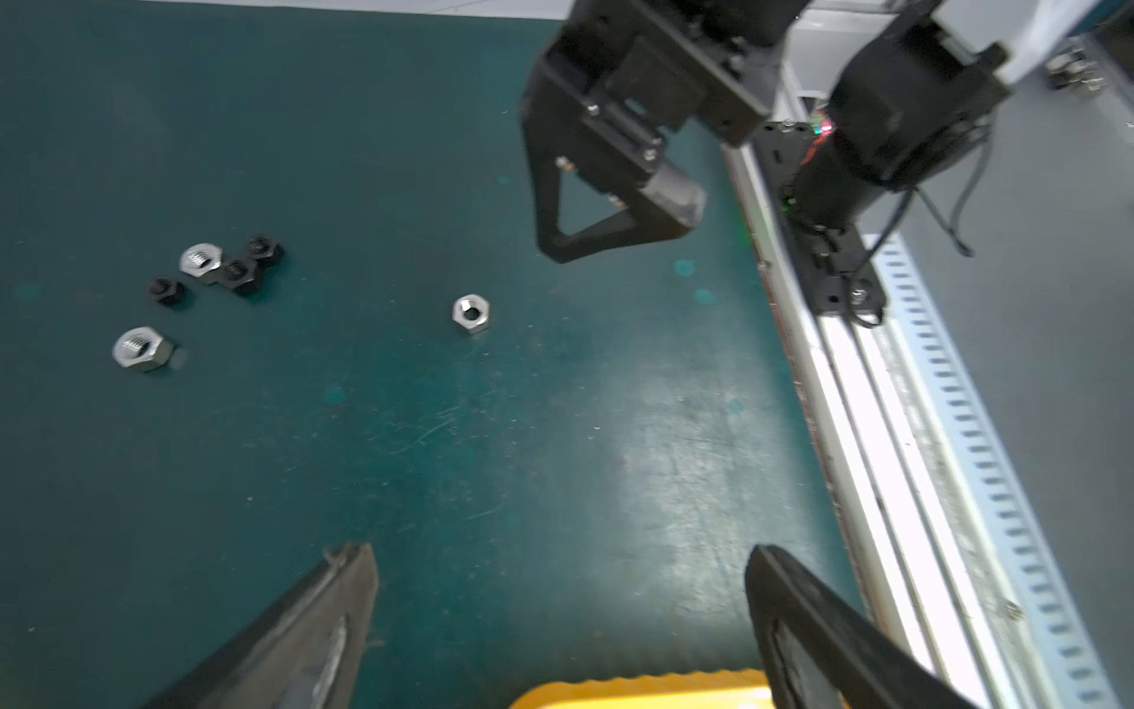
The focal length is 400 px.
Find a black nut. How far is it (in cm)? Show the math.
Position in the image: (242, 274)
Edge pixels: (222, 265), (261, 284)
Span in the image = sqrt((261 - 222)^2 + (284 - 265)^2) = 43 px
Physical span: about 2.9 cm
Distance = focal length * physical span / span in the image = 400 * 2.9 / 43 = 27.0 cm
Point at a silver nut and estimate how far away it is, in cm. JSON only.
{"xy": [202, 257], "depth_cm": 27.5}
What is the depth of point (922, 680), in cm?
6.0
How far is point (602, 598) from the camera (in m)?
0.24
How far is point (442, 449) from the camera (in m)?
0.26
